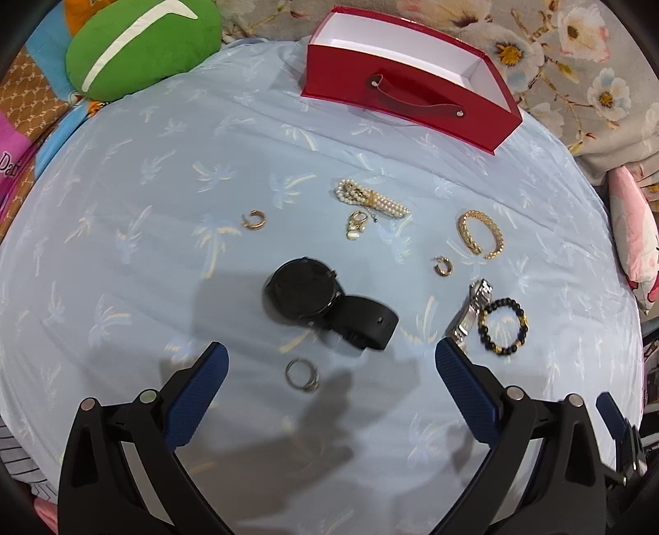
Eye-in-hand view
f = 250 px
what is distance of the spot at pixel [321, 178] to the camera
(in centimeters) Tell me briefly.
The depth of the spot at pixel [321, 178] is 23.2 centimeters.
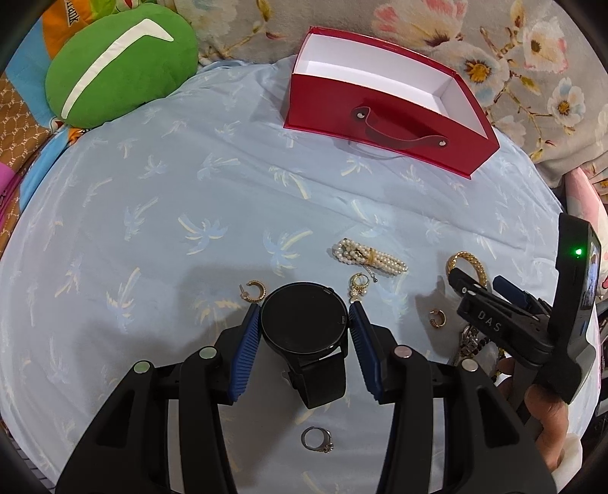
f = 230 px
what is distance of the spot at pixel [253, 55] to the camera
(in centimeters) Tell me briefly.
The depth of the spot at pixel [253, 55] is 38.7 centimeters.
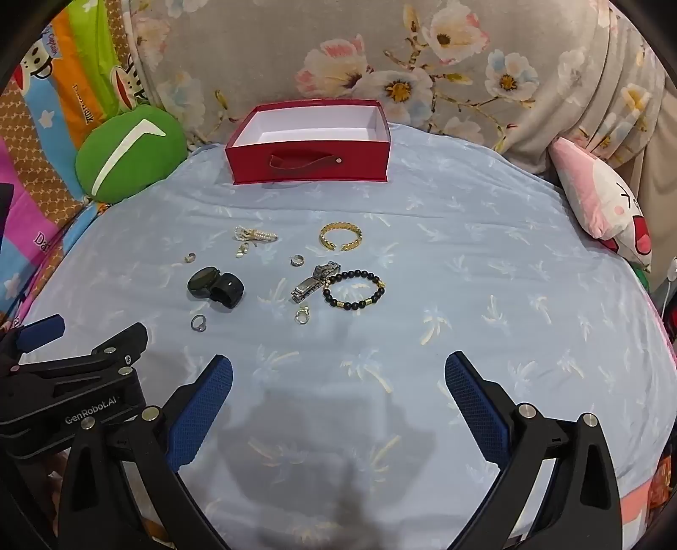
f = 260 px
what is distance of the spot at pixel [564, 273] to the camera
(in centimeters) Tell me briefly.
The depth of the spot at pixel [564, 273] is 33.2 centimeters.
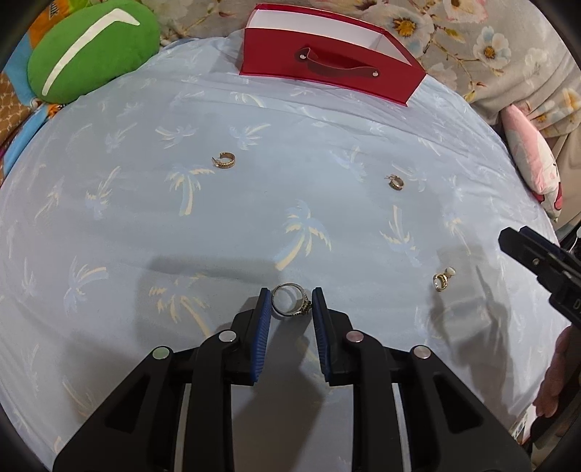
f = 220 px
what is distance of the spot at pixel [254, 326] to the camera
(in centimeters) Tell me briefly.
The depth of the spot at pixel [254, 326] is 8.1 centimeters.
